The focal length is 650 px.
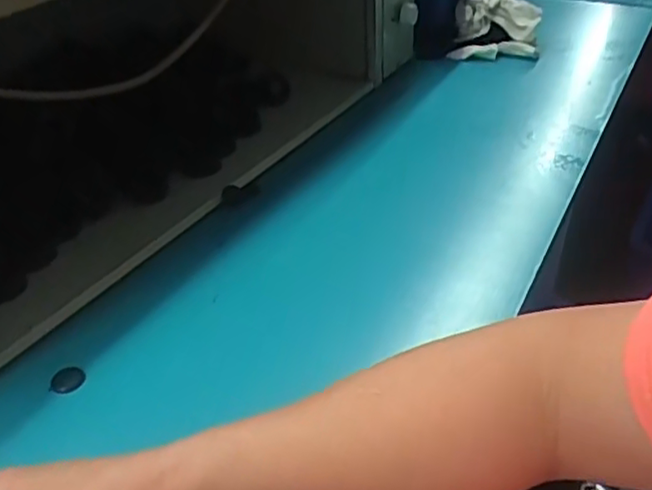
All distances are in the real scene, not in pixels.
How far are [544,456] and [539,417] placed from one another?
0.023m

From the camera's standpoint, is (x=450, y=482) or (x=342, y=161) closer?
(x=450, y=482)

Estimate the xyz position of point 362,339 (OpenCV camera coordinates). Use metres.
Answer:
(0.052, 0.135, 0.923)

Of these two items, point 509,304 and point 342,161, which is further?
point 509,304

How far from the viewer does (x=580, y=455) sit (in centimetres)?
30.8

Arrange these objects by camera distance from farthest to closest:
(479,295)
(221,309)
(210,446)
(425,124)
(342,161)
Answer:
(479,295)
(425,124)
(342,161)
(221,309)
(210,446)

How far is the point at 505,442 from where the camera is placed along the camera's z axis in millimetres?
308

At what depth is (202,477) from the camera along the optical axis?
29.3 centimetres

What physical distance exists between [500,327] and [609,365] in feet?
0.178

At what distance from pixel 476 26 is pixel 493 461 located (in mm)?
942

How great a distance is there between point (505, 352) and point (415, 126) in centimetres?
67.5

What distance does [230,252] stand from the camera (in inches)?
25.28

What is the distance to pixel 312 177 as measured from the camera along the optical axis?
799 mm

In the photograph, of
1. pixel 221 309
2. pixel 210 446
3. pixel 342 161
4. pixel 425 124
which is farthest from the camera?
pixel 425 124

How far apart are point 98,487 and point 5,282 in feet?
1.005

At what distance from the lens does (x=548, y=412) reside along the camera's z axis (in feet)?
0.994

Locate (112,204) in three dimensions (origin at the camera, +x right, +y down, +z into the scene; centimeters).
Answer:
(-21.2, -4.0, 64.3)

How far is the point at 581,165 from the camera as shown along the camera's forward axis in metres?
0.618

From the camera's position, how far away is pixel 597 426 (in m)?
0.299

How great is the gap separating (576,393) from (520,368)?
2.7 centimetres

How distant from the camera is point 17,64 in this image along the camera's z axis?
1.157 m

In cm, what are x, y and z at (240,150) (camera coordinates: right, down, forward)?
(-9.7, -10.7, 72.9)

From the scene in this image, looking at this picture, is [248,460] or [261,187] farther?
[261,187]
